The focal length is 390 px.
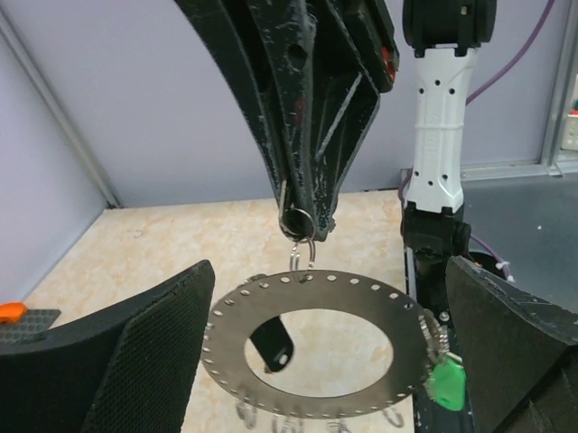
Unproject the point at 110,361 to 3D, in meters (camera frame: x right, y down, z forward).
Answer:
(-0.037, 0.031, 0.086)

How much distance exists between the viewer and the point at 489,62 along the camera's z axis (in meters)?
0.662

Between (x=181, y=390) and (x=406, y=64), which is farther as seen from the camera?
(x=406, y=64)

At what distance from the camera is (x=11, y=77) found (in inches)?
32.16

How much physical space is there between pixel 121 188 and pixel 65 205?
134 millimetres

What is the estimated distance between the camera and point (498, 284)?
10.7 centimetres

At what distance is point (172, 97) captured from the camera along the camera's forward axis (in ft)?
2.730

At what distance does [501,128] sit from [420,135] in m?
0.384

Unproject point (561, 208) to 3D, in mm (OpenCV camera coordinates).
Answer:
(479, -14, 635)

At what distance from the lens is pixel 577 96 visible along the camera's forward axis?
87.1cm

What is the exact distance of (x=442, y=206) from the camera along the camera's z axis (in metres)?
0.471

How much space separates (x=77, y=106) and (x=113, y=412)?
0.946 metres

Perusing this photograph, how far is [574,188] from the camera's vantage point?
664 mm

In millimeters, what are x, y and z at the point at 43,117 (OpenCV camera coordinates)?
(-514, -209, 878)

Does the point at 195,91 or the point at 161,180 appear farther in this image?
the point at 161,180

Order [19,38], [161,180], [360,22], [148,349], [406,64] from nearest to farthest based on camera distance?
[148,349]
[360,22]
[406,64]
[19,38]
[161,180]

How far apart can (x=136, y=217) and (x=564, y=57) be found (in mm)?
921

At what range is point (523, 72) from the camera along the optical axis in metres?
0.660

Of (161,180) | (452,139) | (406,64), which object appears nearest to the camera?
(452,139)

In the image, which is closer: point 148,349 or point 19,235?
point 148,349

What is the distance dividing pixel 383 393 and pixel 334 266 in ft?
1.420

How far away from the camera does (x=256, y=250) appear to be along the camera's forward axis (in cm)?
74.3

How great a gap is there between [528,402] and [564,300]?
0.538 m
